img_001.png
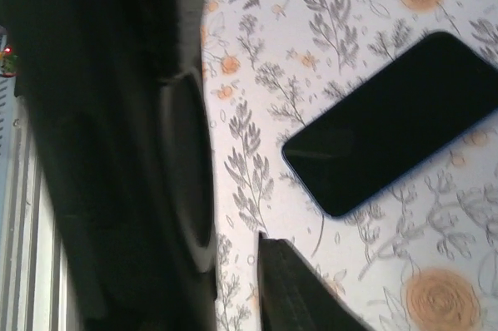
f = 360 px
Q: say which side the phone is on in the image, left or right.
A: right
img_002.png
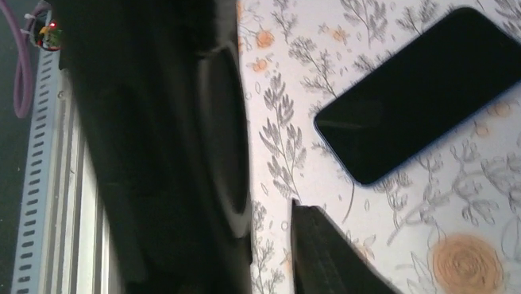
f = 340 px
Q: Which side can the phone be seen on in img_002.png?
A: right
